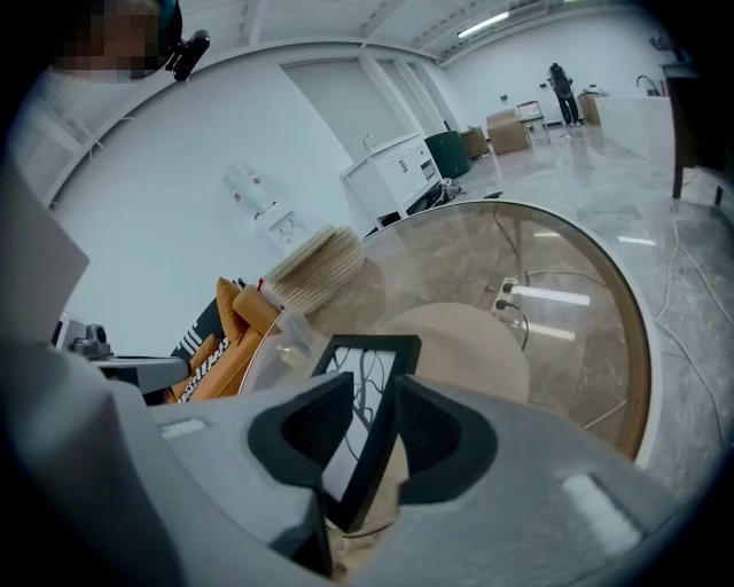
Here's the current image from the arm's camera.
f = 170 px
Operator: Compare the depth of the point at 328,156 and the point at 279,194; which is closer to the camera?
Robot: point at 279,194
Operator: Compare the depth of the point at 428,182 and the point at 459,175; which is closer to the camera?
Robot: point at 428,182
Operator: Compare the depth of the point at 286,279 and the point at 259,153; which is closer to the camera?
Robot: point at 286,279
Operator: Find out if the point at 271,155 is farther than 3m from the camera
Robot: No.
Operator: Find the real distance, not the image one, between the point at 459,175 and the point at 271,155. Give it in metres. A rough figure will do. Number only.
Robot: 2.5
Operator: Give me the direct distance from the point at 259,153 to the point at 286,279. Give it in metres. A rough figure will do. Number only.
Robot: 1.8
